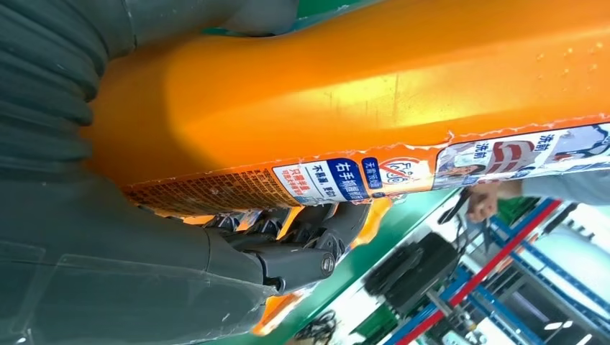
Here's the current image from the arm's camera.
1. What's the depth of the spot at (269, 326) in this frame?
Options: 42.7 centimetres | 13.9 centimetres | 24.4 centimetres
42.7 centimetres
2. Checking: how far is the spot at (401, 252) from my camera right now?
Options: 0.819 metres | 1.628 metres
0.819 metres
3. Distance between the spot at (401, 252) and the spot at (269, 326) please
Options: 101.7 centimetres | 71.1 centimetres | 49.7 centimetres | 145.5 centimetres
49.7 centimetres
